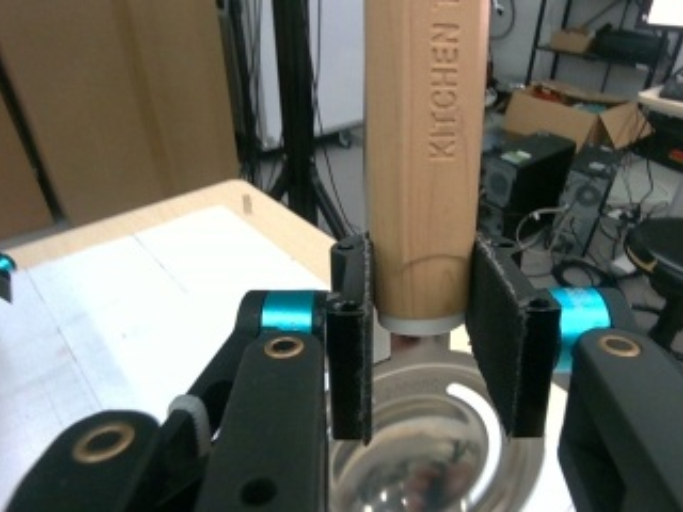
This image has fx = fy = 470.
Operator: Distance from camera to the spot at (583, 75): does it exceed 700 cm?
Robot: no
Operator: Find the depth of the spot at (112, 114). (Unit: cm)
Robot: 179.4 cm
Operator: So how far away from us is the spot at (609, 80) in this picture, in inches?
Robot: 108.2 in
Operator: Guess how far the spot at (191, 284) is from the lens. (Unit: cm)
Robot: 56.2 cm
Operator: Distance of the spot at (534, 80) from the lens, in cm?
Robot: 307.6 cm
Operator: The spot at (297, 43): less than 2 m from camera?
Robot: yes
